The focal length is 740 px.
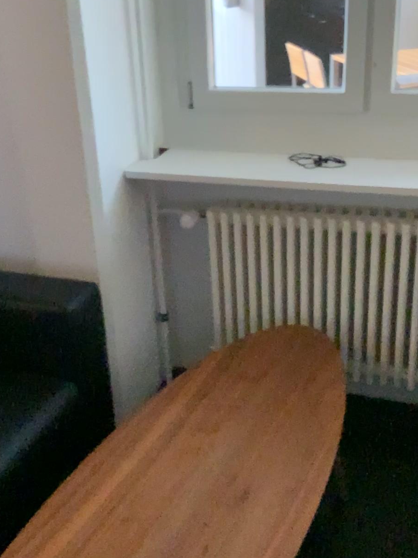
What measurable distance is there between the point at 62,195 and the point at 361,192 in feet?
3.00

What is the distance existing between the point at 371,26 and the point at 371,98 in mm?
229

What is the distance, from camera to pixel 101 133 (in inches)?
88.2

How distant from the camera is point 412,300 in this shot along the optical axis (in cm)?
243

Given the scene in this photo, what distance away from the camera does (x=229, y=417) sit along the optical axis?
6.51ft

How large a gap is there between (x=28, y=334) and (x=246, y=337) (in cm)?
73

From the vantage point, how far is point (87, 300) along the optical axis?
7.14 feet

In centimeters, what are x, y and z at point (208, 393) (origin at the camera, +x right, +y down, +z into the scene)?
(0, 32, 209)

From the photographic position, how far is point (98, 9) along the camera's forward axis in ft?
7.01

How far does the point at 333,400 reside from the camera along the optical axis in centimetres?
203

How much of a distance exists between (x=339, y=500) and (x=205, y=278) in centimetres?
90

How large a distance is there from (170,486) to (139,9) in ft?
4.88

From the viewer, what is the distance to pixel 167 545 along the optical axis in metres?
1.56

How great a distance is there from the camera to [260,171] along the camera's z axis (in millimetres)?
2310

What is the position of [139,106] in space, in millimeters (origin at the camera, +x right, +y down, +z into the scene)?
(-230, -572, 2451)

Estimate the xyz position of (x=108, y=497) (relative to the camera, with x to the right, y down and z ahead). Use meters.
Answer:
(-0.23, 0.50, 1.71)

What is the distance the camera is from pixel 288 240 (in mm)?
2463

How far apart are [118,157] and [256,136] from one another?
52cm
